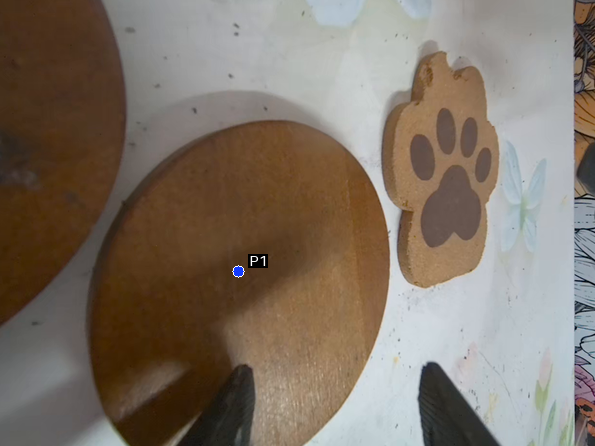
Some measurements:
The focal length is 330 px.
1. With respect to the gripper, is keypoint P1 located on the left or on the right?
Left
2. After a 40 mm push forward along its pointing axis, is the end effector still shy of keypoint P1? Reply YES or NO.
NO
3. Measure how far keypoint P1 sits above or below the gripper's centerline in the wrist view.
Up 24 mm
